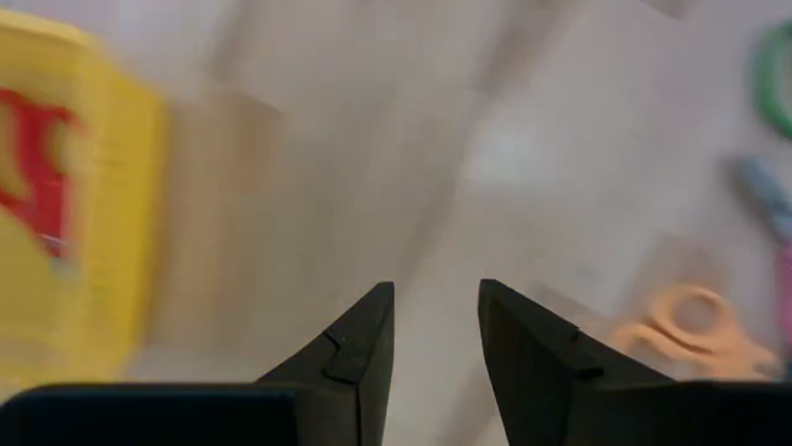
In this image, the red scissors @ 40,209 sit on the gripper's left.
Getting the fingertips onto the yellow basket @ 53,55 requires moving 14.2 centimeters to the left, 6.5 centimeters up and 6.7 centimeters forward.
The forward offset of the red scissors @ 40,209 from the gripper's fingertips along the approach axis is 7.8 centimeters.
